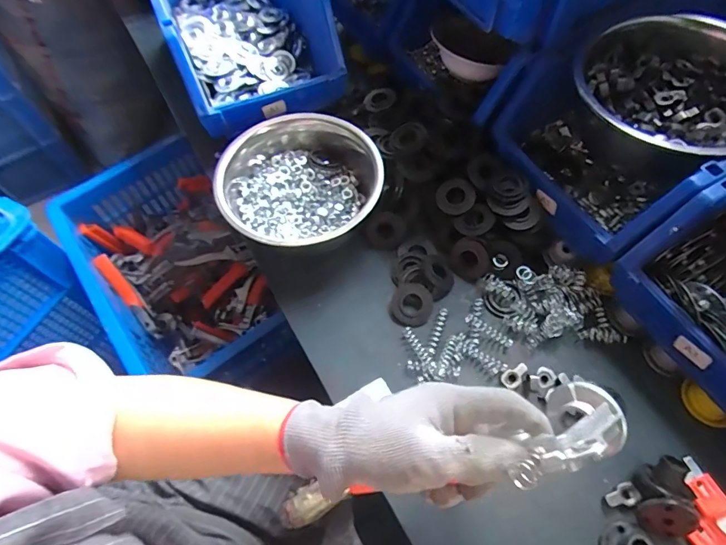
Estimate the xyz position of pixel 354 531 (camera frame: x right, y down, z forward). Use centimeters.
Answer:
(-0.8, 23.9, 39.4)

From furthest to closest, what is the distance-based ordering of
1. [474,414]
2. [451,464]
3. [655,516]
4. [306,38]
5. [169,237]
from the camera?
[169,237] → [306,38] → [655,516] → [474,414] → [451,464]

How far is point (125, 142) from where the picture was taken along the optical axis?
1.34 m

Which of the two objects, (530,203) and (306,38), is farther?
(306,38)

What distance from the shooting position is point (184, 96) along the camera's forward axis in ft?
3.66

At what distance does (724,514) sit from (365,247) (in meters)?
0.40

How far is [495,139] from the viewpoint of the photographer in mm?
475

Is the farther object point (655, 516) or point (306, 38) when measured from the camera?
point (306, 38)

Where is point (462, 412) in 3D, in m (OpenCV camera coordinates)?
(0.060, 0.084, 0.255)

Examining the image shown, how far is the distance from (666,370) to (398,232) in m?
0.30

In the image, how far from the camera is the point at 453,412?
0.26 metres

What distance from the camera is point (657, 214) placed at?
0.38 meters

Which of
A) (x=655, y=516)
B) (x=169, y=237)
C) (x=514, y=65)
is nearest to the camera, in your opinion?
(x=655, y=516)

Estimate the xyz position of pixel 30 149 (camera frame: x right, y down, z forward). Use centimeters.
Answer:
(-82.1, -30.4, 105.7)

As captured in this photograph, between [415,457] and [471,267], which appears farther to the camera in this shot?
[471,267]

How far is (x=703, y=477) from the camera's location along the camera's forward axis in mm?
370

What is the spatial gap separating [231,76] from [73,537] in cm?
54.4

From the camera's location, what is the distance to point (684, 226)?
361 mm

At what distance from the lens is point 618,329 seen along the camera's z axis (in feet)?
1.44

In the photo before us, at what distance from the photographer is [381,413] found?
0.856 ft

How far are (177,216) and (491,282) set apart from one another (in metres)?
0.75

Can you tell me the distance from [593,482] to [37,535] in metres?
0.41

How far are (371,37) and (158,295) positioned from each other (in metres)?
0.61
